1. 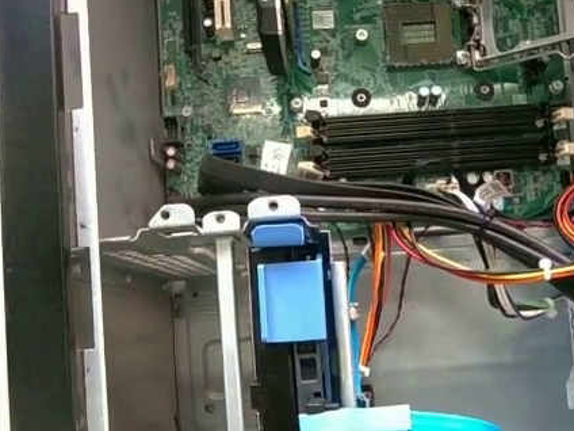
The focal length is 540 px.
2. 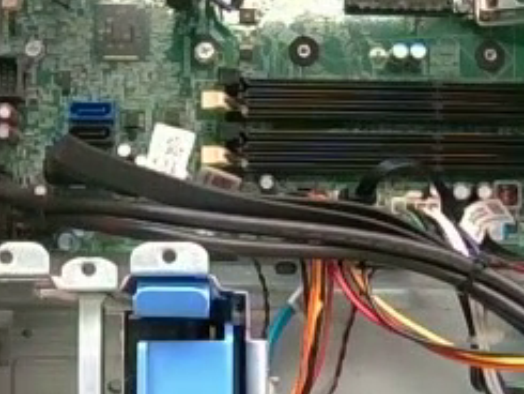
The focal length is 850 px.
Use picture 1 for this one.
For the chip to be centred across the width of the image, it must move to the left.
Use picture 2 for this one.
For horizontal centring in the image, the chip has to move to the right.
